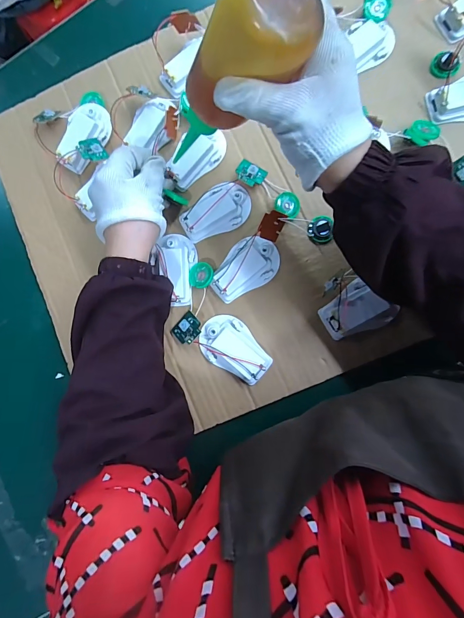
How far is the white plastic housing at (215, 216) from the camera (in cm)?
36.6
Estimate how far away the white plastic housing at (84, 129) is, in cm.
39.0
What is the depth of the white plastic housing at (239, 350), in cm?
35.1
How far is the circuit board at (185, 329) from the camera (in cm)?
36.0
